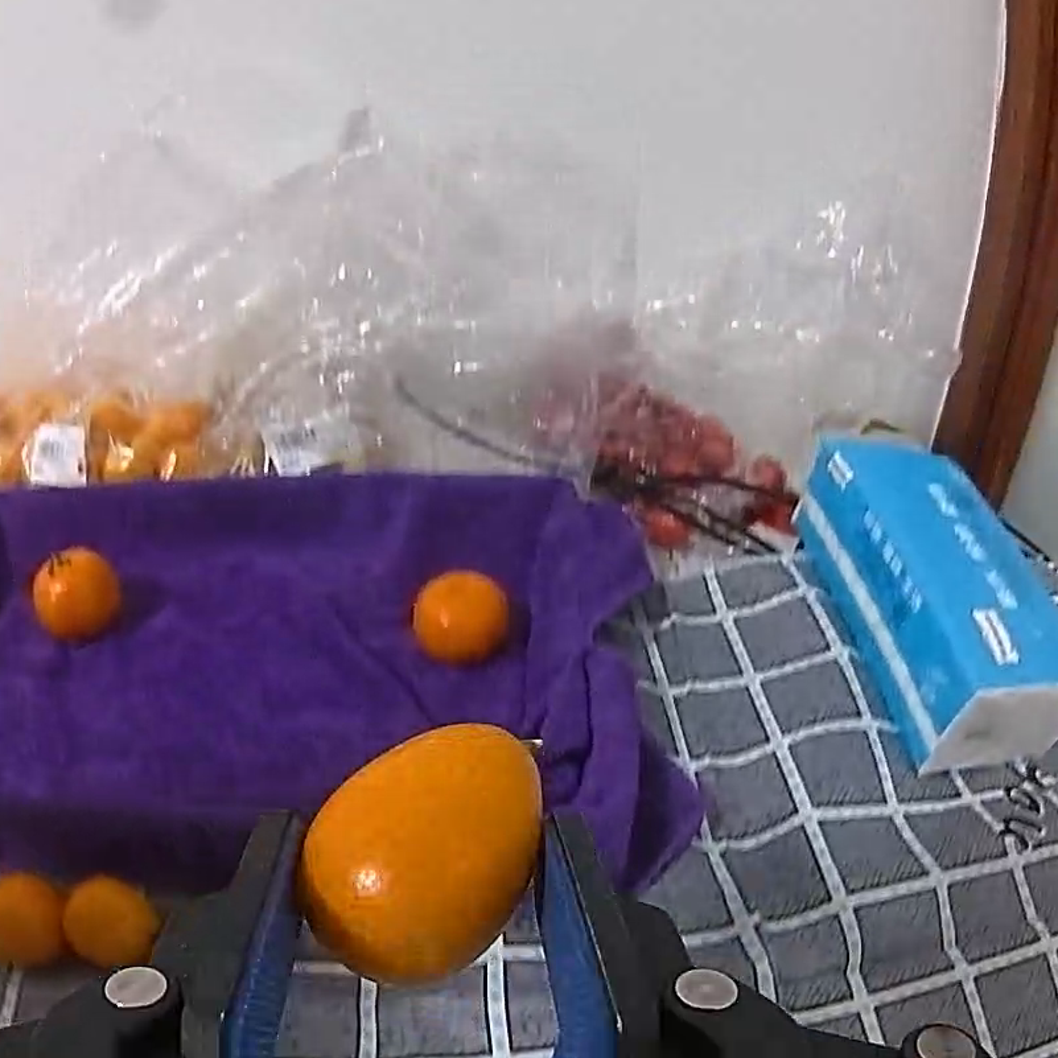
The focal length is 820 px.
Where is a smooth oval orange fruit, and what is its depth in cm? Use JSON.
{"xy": [423, 852], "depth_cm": 9.9}
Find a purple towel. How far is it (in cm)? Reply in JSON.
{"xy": [262, 662], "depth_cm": 35.1}
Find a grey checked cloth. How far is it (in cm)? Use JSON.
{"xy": [819, 835], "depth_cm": 26.4}
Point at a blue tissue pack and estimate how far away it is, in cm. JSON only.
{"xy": [982, 667], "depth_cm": 25.1}
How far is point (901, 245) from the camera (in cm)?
37.3
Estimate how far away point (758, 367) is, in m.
0.432
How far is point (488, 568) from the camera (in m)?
0.383
